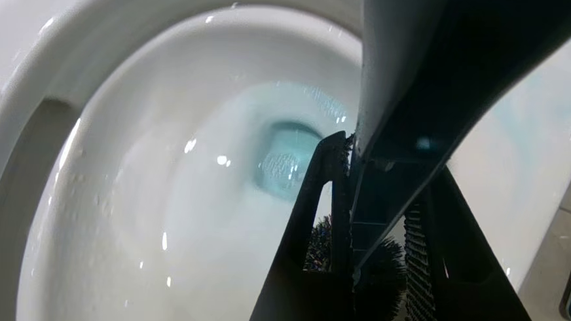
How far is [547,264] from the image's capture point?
1.885 feet

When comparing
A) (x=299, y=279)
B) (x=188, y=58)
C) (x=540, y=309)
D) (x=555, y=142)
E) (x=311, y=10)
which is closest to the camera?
(x=299, y=279)

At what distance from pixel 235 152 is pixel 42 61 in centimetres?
15.9

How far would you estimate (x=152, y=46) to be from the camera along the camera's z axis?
360 mm

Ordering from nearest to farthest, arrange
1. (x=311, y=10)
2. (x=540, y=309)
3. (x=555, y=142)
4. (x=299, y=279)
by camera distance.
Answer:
(x=299, y=279)
(x=555, y=142)
(x=311, y=10)
(x=540, y=309)

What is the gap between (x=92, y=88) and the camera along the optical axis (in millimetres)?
360

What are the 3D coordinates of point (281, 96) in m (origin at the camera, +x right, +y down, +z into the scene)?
(-0.002, -0.054, 0.372)

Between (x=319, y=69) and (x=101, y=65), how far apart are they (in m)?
0.169

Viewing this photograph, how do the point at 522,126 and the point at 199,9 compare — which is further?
the point at 199,9

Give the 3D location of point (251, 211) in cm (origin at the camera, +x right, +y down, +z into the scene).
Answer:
(-2.9, 4.6, 38.7)

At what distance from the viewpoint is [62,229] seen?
350 millimetres

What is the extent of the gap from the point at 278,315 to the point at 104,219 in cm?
33.6

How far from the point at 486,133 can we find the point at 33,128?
308 mm

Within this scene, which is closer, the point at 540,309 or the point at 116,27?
the point at 116,27

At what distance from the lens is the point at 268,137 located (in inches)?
15.45

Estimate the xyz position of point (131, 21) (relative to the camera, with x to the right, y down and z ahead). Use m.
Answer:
(-0.113, -0.103, 0.336)

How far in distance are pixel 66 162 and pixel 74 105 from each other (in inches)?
1.78

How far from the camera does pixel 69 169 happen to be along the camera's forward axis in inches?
14.22

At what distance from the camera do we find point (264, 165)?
0.396 m

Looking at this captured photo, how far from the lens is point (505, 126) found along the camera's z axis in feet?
0.785

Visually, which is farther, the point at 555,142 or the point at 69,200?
the point at 69,200

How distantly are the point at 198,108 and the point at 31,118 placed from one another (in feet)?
0.407

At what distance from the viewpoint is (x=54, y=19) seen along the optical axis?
1.006 ft
